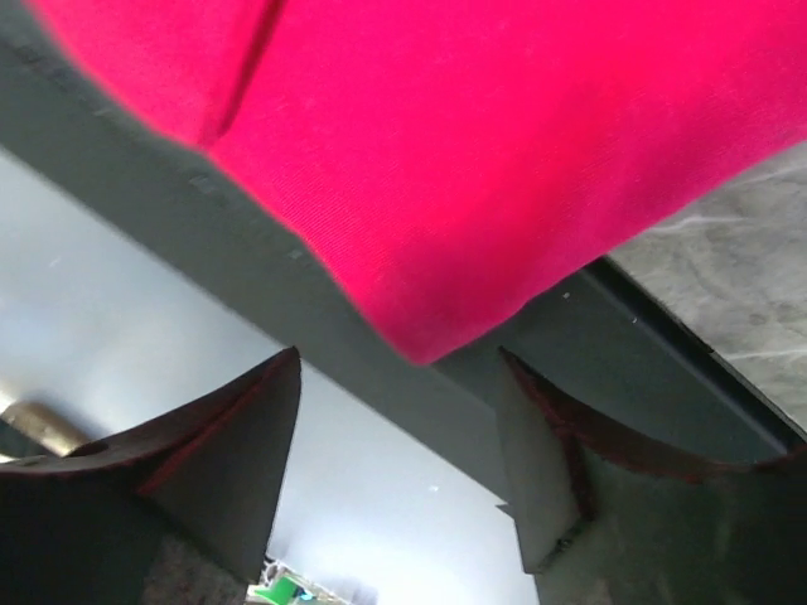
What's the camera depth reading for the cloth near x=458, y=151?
About 0.110 m.

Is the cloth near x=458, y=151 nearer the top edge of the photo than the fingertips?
Yes.

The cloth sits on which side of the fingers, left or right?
Right.

